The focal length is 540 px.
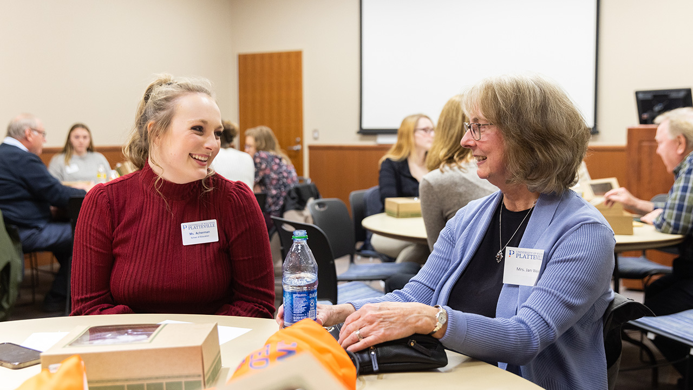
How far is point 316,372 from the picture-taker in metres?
0.76

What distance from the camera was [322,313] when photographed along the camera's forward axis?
1.35m

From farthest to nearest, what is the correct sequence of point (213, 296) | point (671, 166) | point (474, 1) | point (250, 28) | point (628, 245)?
point (250, 28) → point (474, 1) → point (671, 166) → point (628, 245) → point (213, 296)

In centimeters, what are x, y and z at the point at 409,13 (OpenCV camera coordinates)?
(85, -248, 735)

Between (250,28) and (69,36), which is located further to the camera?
(250,28)

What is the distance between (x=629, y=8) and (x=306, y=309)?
6492mm

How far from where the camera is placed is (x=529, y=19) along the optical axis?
6.73m

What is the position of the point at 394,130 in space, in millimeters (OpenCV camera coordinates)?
(675, -904, 7586)

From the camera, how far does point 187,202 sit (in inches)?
68.9

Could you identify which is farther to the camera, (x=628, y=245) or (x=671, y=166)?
(x=671, y=166)

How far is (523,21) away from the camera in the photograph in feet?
22.2

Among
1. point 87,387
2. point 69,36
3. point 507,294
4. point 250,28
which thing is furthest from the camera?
point 250,28

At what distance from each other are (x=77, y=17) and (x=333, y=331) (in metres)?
6.10

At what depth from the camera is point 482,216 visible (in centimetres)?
159

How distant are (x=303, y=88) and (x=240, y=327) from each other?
7.04 metres

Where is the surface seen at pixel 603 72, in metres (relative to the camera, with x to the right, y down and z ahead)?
(3.09, -1.47, 6.46)

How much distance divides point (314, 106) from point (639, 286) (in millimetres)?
5043

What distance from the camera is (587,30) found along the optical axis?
6.48 metres

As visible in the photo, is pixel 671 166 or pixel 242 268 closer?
pixel 242 268

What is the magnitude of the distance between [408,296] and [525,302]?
382 mm

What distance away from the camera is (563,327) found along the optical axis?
1260 millimetres

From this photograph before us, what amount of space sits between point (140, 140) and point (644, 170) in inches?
168

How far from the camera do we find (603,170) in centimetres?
653
